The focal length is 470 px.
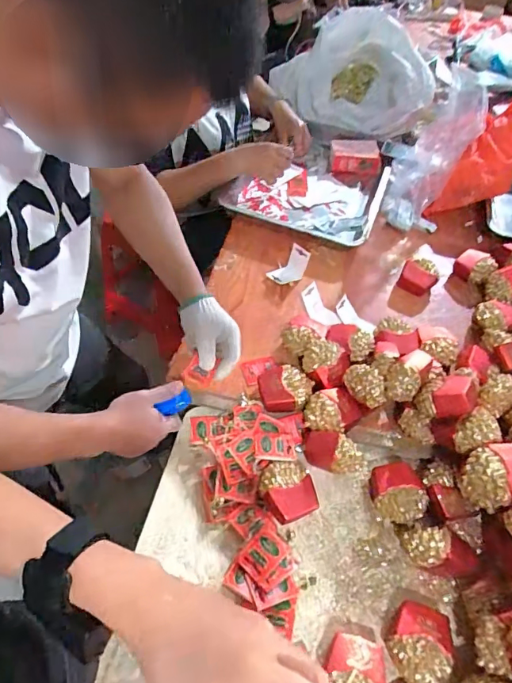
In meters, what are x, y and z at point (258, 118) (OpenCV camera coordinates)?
(0.007, -0.606, 1.261)

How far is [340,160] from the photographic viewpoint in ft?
3.891

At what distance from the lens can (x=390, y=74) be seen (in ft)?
4.178

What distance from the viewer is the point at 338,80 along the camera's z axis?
1.338 m

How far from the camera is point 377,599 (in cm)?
60.3

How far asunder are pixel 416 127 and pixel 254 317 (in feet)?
2.763

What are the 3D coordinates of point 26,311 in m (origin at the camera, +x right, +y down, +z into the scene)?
(-0.266, -0.034, 0.541)

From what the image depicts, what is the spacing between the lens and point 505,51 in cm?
178.9

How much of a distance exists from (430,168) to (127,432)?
0.888 metres

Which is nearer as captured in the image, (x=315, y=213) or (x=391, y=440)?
(x=391, y=440)

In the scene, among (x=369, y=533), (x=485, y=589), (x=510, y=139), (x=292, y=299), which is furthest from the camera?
(x=510, y=139)

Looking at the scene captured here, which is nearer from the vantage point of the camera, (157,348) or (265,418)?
(265,418)

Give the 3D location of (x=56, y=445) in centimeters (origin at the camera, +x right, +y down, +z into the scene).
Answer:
(-24.2, 12.7, 56.9)

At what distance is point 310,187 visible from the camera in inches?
44.69

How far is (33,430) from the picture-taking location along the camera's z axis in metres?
0.544

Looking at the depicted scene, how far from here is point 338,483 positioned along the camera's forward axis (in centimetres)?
69.0

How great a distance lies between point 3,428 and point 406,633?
518 millimetres

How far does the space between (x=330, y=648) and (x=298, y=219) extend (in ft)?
2.627

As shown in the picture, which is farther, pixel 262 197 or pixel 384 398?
pixel 262 197

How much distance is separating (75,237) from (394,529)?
579 millimetres

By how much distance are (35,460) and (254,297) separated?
0.473 meters

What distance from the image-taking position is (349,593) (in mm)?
603

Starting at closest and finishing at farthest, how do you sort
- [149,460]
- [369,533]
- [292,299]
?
[369,533]
[292,299]
[149,460]
